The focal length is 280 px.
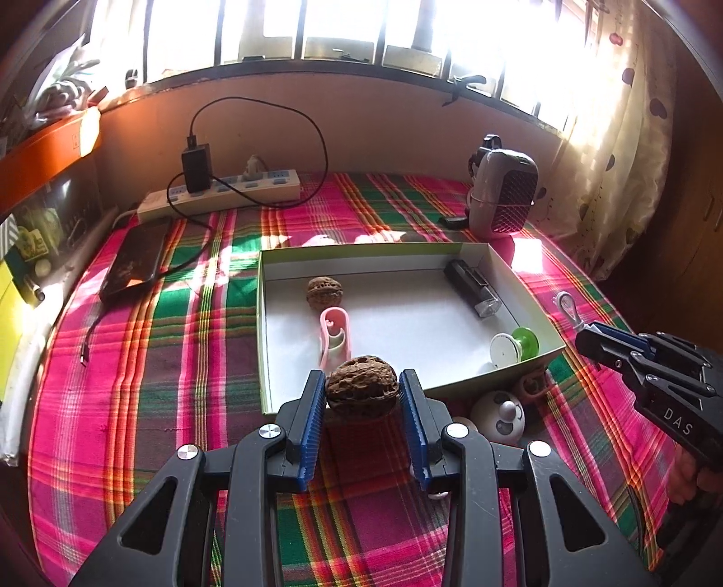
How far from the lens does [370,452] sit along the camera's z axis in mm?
157

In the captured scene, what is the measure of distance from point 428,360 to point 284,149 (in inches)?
16.83

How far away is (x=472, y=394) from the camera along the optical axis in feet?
0.614

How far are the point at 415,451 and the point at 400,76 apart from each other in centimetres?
54.1

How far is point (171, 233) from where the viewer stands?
300mm

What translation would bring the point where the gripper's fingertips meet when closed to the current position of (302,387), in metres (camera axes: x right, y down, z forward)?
(-0.040, 0.020, 0.051)

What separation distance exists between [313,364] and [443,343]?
0.107 m

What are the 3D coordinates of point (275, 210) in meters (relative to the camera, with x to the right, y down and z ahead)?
(-0.117, -0.131, 0.351)

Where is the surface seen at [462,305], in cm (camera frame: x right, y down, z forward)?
(9.8, -0.1, 25.8)

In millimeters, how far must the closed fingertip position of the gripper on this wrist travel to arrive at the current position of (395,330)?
102

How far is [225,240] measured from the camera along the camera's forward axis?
0.293 meters

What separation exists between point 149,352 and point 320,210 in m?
0.277

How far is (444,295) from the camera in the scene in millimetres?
265

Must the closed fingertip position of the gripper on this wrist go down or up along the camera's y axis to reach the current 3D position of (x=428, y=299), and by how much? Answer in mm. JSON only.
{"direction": "up", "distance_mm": 42}

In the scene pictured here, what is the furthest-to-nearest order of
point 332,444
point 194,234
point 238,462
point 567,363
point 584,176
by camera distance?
1. point 584,176
2. point 194,234
3. point 567,363
4. point 332,444
5. point 238,462

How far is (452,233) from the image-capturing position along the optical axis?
1.191 feet

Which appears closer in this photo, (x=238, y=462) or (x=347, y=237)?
(x=238, y=462)

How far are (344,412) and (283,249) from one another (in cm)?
16.3

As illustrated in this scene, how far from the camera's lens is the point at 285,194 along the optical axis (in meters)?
0.363

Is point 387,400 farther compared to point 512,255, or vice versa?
point 512,255

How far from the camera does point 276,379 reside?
0.182m

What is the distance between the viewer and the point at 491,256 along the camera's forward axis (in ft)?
0.918

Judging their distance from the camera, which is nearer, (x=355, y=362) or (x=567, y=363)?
(x=355, y=362)

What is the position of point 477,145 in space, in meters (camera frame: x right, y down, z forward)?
(0.253, -0.353, 0.496)

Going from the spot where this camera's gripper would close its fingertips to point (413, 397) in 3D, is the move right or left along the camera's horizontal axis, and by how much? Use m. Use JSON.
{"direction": "right", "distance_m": 0.019}

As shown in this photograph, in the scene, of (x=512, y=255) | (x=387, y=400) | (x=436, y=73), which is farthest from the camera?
(x=436, y=73)

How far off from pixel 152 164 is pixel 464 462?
0.575 metres
